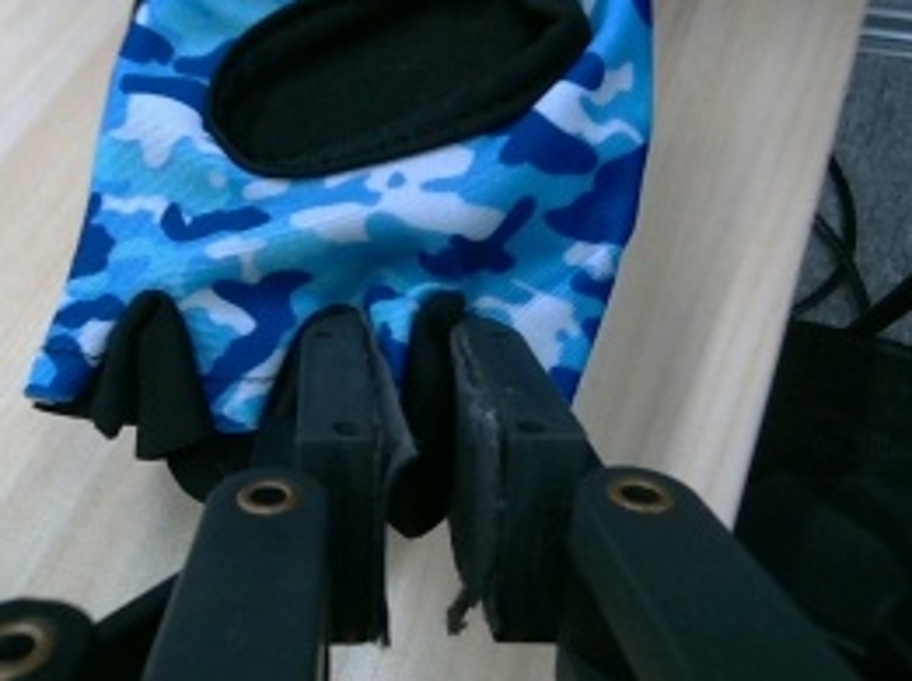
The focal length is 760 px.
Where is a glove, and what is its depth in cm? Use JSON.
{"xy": [375, 127], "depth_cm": 10.0}
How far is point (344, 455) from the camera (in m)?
0.072
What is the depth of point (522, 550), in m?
0.074
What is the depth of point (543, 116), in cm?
9.2
